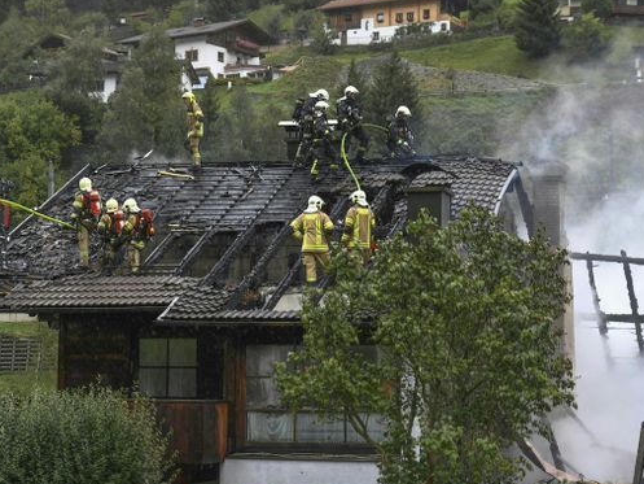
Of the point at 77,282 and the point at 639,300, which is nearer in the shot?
the point at 77,282

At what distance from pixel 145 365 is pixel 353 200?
4711mm

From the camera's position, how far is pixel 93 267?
29487 millimetres

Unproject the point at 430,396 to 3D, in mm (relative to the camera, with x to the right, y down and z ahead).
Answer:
(1411, 1999, 19789)

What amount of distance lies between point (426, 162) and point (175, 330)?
7401mm

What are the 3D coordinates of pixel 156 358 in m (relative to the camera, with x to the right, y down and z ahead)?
(-2.92, 2.05, 26.88)

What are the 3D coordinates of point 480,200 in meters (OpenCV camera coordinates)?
(3.09, -0.81, 29.79)

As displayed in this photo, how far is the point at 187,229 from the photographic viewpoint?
3083 cm

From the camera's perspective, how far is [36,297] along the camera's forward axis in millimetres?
26723

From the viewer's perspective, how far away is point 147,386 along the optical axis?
26.8 m

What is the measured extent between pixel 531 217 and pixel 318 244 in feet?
30.2

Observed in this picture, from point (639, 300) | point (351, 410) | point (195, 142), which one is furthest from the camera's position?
point (639, 300)

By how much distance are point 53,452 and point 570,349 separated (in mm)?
17416

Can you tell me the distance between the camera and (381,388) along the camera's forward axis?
20195 mm

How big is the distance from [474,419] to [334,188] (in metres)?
12.0

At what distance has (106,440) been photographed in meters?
21.9

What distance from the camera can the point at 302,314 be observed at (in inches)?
800

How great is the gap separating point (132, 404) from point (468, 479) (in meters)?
7.73

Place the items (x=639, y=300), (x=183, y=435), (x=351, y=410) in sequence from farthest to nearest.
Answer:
1. (x=639, y=300)
2. (x=183, y=435)
3. (x=351, y=410)

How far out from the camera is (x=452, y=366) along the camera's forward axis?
1926cm

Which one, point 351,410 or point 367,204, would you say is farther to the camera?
point 367,204

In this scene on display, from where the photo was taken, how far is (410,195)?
2734cm

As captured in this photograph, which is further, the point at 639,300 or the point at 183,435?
the point at 639,300
